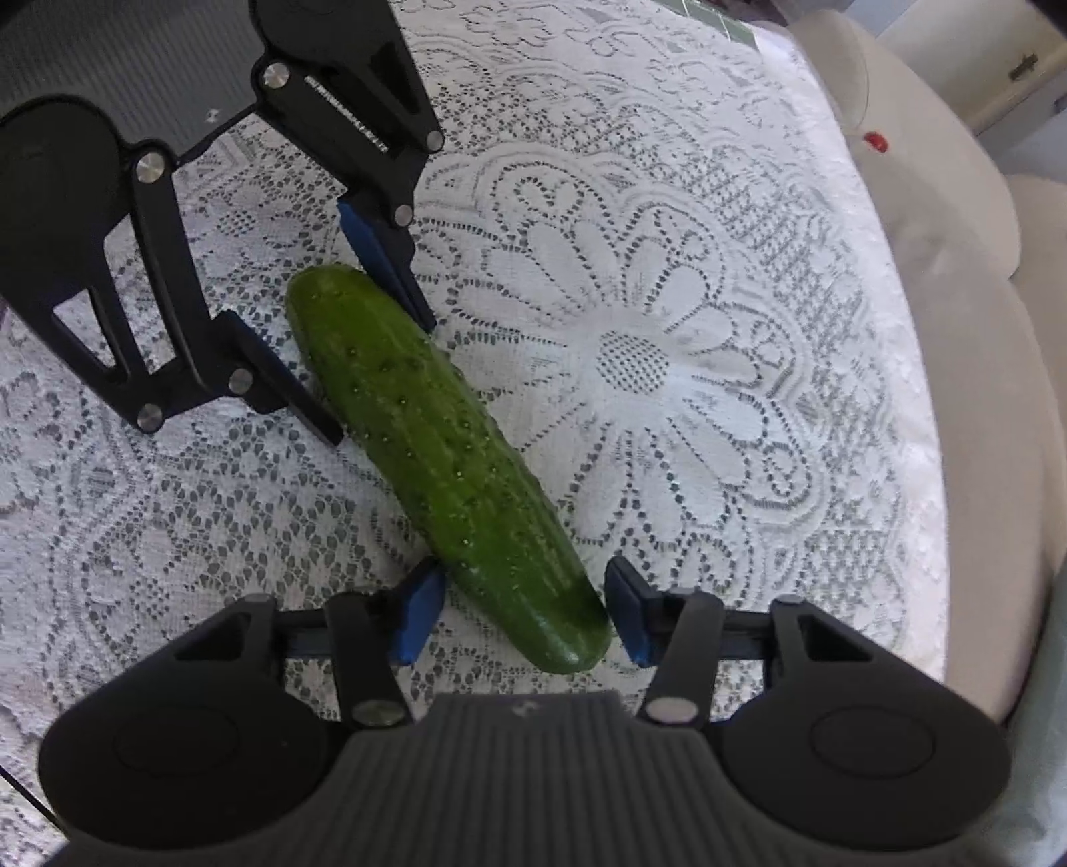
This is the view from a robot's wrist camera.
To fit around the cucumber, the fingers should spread 3.3 cm.
